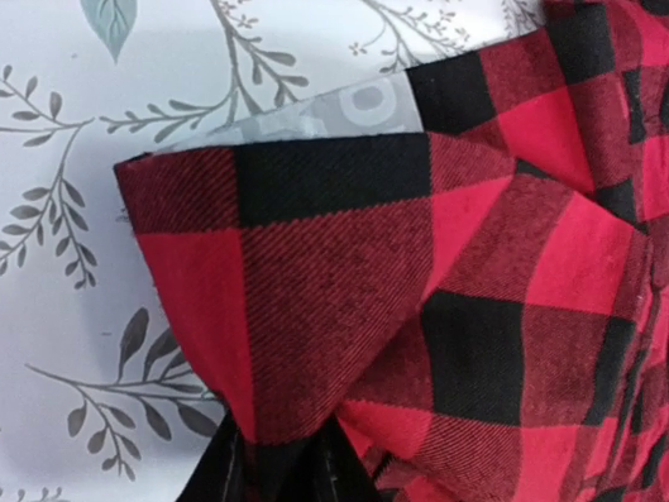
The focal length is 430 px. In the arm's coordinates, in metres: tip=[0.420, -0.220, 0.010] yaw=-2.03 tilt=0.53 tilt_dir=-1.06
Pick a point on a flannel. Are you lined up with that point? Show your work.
Flannel: pixel (457, 291)
Going straight down, the gripper lands at: (279, 424)
Error right in the image ≈ 0.047 m
Error up in the image ≈ 0.029 m
Image right, in the arm's axes = (cos(yaw), sin(yaw)) = (cos(-2.03), sin(-2.03)) = (-0.443, -0.896)
Image up, in the arm's axes = (-sin(yaw), cos(yaw)) = (0.896, -0.443)
Move = error right × image right + error up × image up = 0.047 × (-0.443, -0.896) + 0.029 × (0.896, -0.443) = (0.005, -0.055) m
New position = tip + move = (0.420, -0.220) + (0.005, -0.055) = (0.425, -0.275) m
Distance to move = √(0.005² + (-0.055)²) = 0.055 m
Lined up (within 0.02 m)? 0.055 ≥ 0.02, so no
